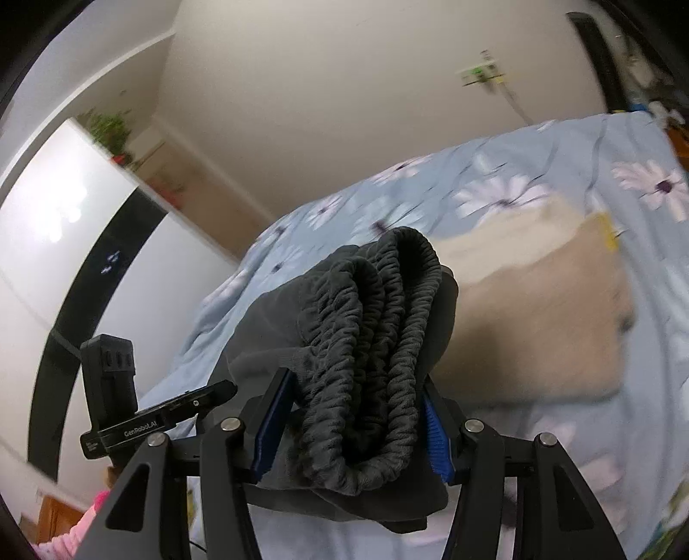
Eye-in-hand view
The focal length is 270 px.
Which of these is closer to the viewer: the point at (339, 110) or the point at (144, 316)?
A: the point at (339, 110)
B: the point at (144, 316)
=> B
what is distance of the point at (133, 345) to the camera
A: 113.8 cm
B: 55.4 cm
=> A
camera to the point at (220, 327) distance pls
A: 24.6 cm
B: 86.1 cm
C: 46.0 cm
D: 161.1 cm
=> B
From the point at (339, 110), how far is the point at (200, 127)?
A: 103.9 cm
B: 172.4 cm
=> B
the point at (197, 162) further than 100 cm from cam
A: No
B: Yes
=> B
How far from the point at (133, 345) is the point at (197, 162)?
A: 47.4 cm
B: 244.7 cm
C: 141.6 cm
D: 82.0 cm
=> B
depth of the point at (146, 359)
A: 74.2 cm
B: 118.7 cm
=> B
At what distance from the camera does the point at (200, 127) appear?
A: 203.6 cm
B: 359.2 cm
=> A
